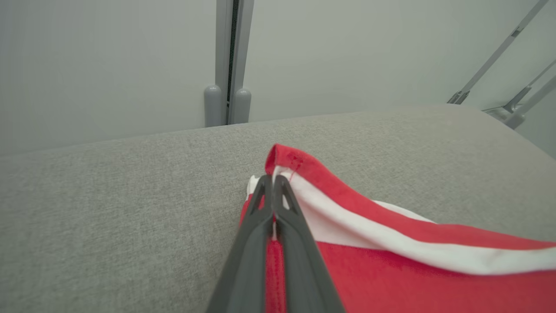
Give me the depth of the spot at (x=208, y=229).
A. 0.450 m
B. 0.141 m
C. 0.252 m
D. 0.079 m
B.

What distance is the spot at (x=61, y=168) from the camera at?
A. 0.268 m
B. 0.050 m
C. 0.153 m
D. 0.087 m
C.

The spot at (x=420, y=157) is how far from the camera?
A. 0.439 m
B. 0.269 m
B.

